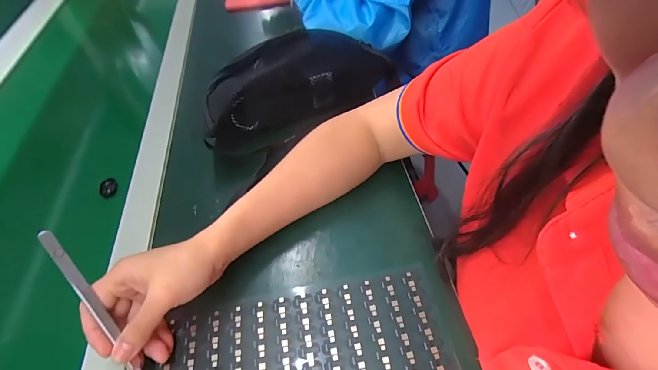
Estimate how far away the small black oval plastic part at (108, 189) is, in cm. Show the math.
Endpoints: (108, 178), (108, 198)
Real size ≈ 2.6 cm
Size in the image = 198 - 178 = 20 px
Focal length ≈ 340 px
Depth = focal length * real size / size in the image = 340 * 2.6 / 20 = 44.2 cm
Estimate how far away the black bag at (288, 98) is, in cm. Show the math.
Endpoints: (205, 144), (386, 57)
Real size ≈ 27.4 cm
Size in the image = sqrt((386 - 205)^2 + (144 - 57)^2) = 201 px
Depth = focal length * real size / size in the image = 340 * 27.4 / 201 = 46.3 cm
